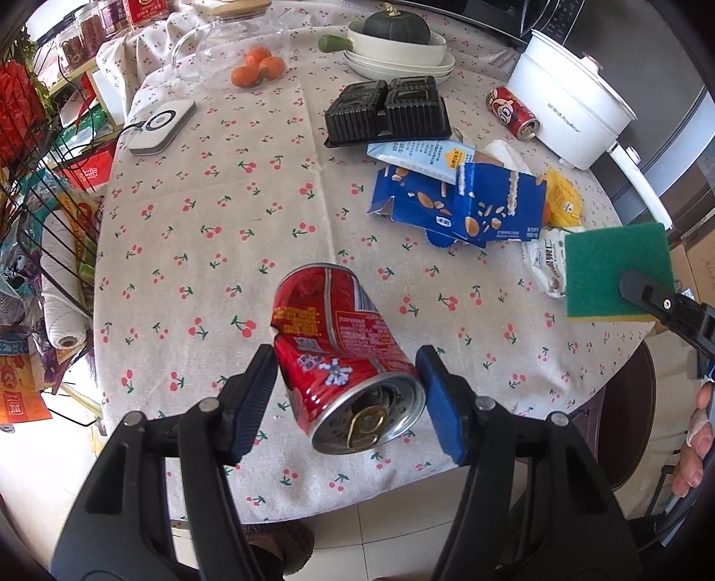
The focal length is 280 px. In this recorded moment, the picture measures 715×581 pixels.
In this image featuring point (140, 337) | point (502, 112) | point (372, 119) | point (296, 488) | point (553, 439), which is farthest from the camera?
point (502, 112)

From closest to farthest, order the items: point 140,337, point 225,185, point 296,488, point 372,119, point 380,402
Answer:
point 380,402 < point 296,488 < point 140,337 < point 372,119 < point 225,185

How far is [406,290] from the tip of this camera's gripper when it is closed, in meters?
0.09

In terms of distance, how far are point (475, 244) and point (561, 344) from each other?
123 millimetres

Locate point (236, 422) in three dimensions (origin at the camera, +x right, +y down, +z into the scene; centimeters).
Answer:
(-3.2, 4.1, 6.9)

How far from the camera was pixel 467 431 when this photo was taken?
65 mm

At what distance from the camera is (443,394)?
0.269 ft

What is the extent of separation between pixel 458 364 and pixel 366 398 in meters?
0.12

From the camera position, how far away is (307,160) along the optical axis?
0.795 ft

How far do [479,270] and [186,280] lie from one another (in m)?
0.24

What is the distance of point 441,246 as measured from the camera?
21.1cm

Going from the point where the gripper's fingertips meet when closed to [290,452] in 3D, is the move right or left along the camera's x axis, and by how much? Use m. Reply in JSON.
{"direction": "left", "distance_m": 0.035}

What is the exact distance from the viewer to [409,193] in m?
0.22

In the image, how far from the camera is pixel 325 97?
29.0cm

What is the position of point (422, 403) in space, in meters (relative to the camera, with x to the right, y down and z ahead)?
(0.029, 0.047, 0.096)

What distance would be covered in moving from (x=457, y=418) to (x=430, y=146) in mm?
208

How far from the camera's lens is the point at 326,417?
0.265 ft

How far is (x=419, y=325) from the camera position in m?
0.20

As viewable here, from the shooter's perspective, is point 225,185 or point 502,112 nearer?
point 225,185

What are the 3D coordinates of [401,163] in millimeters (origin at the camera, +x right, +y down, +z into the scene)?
(48, -103, 221)

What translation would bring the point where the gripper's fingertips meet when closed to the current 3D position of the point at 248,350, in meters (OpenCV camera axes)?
(-0.065, 0.011, 0.043)

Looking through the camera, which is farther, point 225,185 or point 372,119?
point 225,185

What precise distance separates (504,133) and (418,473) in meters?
0.43

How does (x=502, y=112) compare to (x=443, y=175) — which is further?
(x=502, y=112)

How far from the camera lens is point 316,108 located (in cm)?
27.7

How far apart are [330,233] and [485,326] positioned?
0.15 m

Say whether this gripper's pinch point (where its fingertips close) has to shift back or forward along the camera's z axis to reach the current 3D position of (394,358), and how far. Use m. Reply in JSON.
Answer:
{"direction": "back", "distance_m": 0.032}
